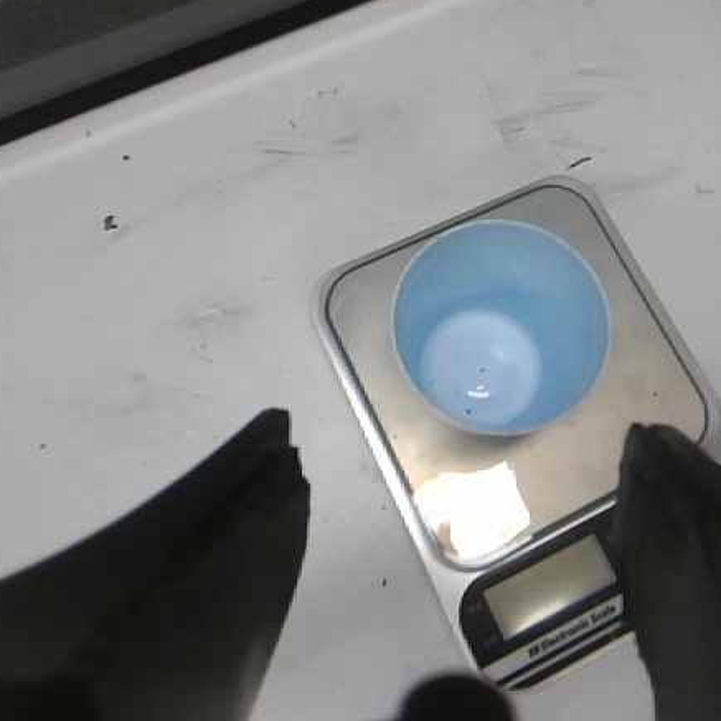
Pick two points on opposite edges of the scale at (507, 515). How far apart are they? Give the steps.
Physical size: about 14.2 cm
Edge pixels: (394, 496), (691, 361)
Size in pixels = sqrt((691 - 394)^2 + (496 - 361)^2) = 326 px
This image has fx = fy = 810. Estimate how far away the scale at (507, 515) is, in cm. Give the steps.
Distance = focal length * physical size / size in pixels = 810 * 14.2 / 326 = 35.3 cm
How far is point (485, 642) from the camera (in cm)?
33.0
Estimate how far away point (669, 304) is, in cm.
40.7
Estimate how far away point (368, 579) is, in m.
0.35
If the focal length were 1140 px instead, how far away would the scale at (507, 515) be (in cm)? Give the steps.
Distance = focal length * physical size / size in pixels = 1140 * 14.2 / 326 = 49.7 cm
